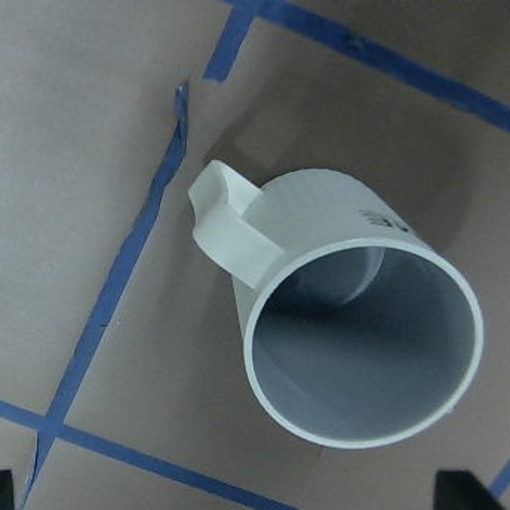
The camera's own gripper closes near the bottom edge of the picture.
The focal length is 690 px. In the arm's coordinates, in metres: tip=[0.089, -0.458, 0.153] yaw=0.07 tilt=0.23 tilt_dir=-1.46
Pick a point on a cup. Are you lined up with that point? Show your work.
Cup: at (363, 326)
Going straight down, the gripper lands at: (188, 236)
Error right in the picture ≈ 0.079 m
Error up in the picture ≈ -0.037 m
Picture right, in the arm's axes = (cos(yaw), sin(yaw)) = (cos(0.07), sin(0.07)) = (0.998, 0.070)
Picture up, in the arm's axes = (-sin(yaw), cos(yaw)) = (-0.070, 0.998)
Move = error right × picture right + error up × picture up = 0.079 × (0.998, 0.070) + (-0.037) × (-0.070, 0.998) = (0.081, -0.031) m
Target = tip + move = (0.089, -0.458) + (0.081, -0.031) = (0.170, -0.489) m
Distance to move = √(0.081² + (-0.031)²) = 0.087 m
Lined up (within 0.02 m)? 0.087 ≥ 0.02, so no
